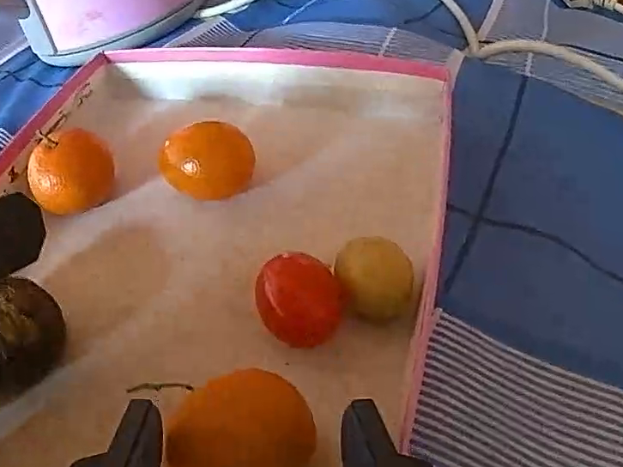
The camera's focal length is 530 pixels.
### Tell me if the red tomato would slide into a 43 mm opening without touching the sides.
yes

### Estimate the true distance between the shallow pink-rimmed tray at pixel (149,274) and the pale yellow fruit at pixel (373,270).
approx. 86 mm

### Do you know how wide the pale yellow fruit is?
approx. 23 mm

